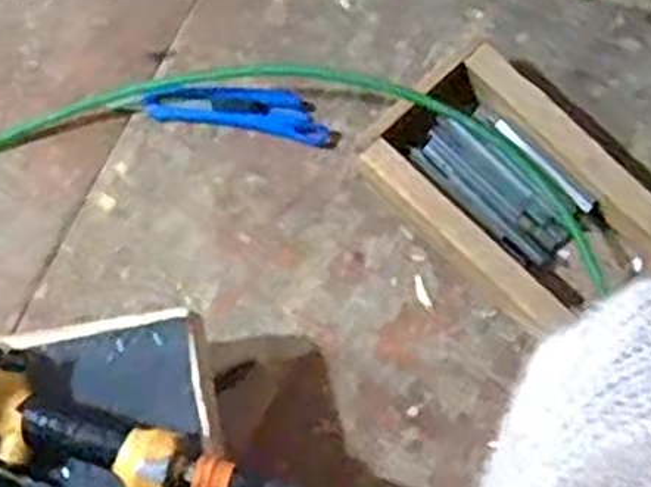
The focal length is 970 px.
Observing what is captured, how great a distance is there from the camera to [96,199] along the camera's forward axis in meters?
0.806

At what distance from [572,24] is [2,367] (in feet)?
1.729

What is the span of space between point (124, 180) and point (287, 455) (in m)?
0.263

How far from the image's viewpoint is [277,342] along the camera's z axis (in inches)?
30.61

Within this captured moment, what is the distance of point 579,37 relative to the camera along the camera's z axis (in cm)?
81.4

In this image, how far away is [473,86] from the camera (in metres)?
0.760

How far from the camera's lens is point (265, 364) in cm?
77.3

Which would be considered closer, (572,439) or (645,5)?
(572,439)

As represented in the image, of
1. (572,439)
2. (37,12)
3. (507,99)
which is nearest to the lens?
(572,439)

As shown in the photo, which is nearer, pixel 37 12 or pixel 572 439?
pixel 572 439

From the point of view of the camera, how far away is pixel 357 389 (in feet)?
2.532

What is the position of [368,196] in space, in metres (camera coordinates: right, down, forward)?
(0.035, -0.038, 0.792)

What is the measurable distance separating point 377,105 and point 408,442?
275mm

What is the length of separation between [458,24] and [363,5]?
0.274 ft

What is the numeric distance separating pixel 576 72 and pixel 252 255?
0.309 m

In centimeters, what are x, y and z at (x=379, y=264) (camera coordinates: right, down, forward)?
(4.3, 1.7, 78.5)

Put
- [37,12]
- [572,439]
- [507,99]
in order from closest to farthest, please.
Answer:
[572,439] → [507,99] → [37,12]

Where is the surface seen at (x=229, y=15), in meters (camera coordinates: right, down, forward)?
(-0.082, -0.195, 0.838)

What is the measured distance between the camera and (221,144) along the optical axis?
811mm

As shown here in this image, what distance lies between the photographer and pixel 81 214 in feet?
2.640

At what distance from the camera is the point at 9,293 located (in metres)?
0.789

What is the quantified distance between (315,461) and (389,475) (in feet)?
0.195
